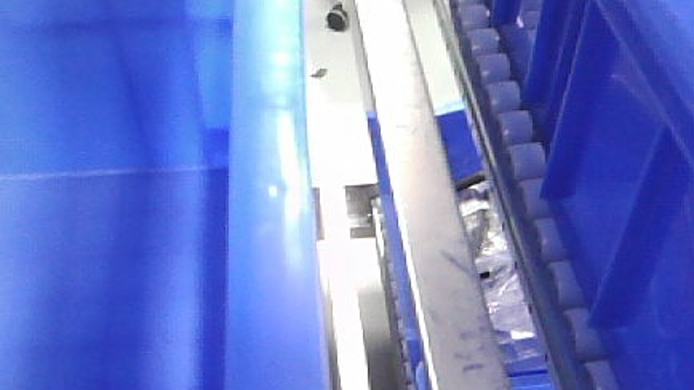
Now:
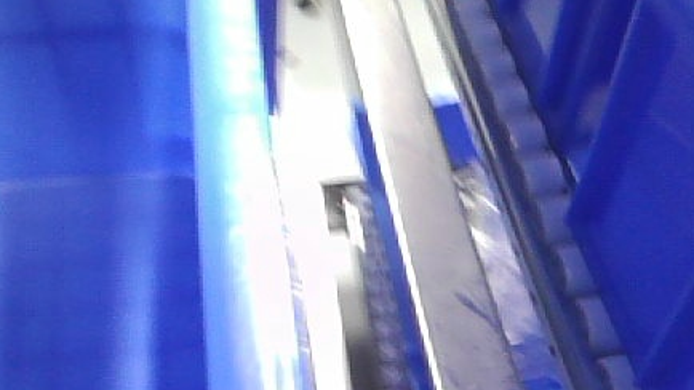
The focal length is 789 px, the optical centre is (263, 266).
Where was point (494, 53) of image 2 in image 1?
[493, 60]
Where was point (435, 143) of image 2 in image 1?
[430, 127]
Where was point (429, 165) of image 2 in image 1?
[423, 146]
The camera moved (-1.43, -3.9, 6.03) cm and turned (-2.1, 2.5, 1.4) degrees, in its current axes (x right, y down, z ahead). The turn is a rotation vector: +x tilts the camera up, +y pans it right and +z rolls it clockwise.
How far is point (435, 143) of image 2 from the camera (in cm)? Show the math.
In image 1: (430, 127)
Lens distortion: small
Without the rotation = (430, 127) rotated by (2.1, -2.5, -1.4) degrees = (392, 95)
Shift in y = 95 - 143 = -48 px
Pixels from centre = 95 - 266 = -171 px
Depth = (focal length * move down - pixels from centre * move ahead) / shift = (789 * (-3.9) - (-171) * 6.03) / (-48) = (-3077.1 - (-1031.13)) / (-48) = -2045.97 / (-48) = 42.6 cm
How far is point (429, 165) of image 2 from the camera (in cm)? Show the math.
In image 1: (423, 146)
Lens distortion: small
Without the rotation = (423, 146) rotated by (2.1, -2.5, -1.4) degrees = (385, 114)
Shift in y = 114 - 165 = -51 px
Pixels from centre = 114 - 266 = -152 px
Depth = (focal length * move down - pixels from centre * move ahead) / shift = (789 * (-3.9) - (-152) * 6.03) / (-51) = (-3077.1 - (-916.56)) / (-51) = -2160.54 / (-51) = 42.4 cm
